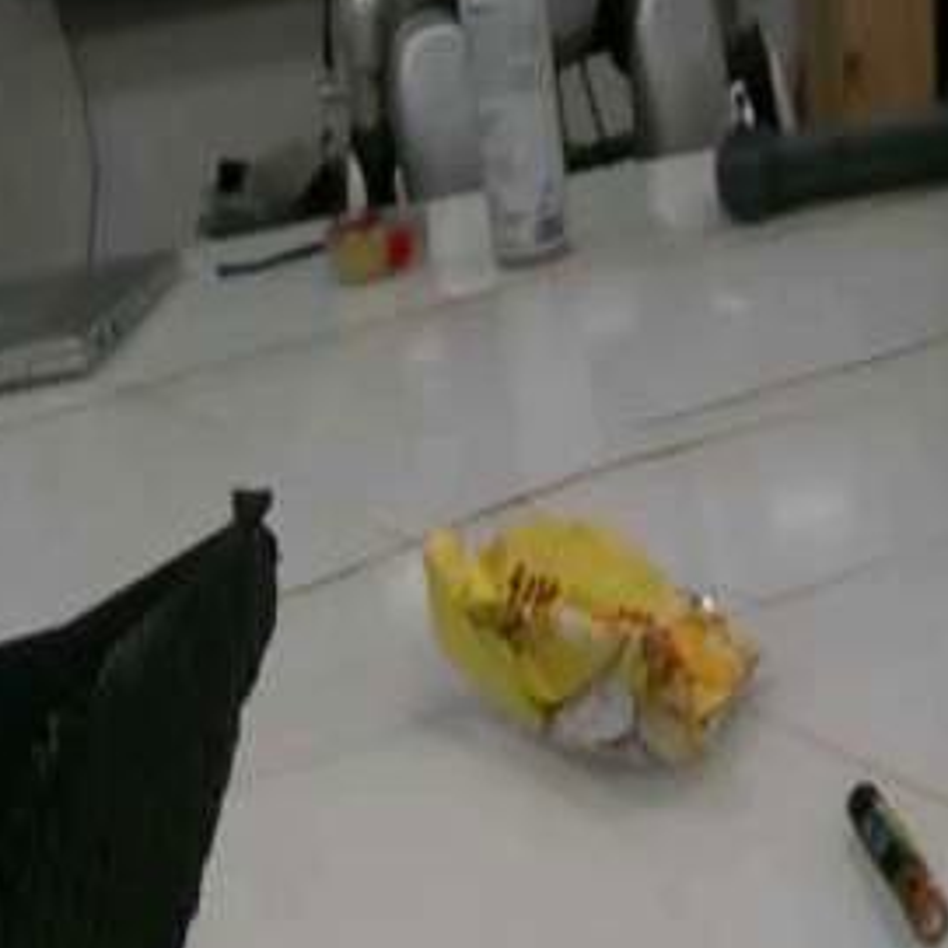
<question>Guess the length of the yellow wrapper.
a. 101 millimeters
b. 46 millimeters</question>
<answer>a</answer>
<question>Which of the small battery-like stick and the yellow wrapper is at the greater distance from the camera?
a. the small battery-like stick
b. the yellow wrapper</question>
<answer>b</answer>
